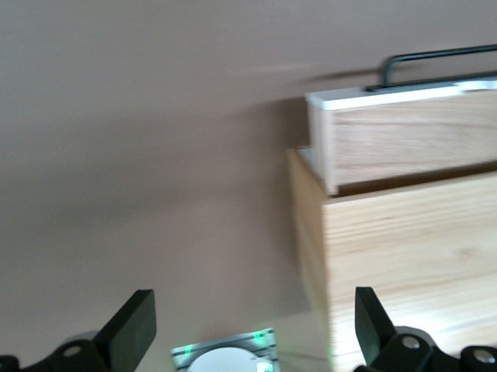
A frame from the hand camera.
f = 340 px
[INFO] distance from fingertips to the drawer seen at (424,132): 0.313m
